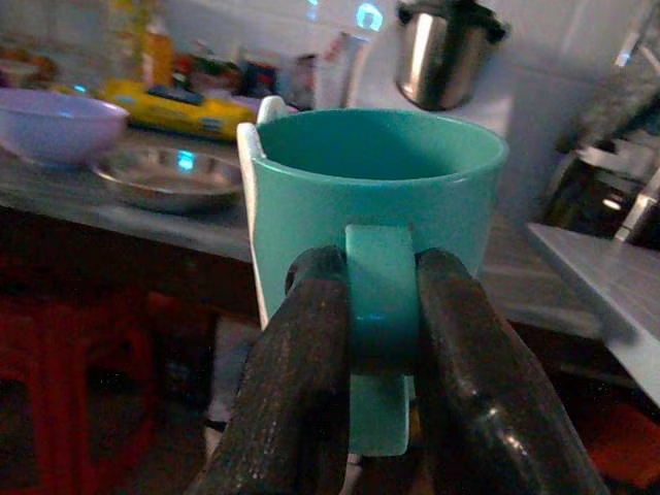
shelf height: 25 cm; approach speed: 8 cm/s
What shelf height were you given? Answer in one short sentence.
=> The shelf height is 25 cm.
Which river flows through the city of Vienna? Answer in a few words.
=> The Danube River
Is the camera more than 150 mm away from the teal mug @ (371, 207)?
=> no
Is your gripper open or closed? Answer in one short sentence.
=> My gripper is closed around a handle.
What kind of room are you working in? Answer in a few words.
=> A cluttered kitchen
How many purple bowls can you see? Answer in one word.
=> One
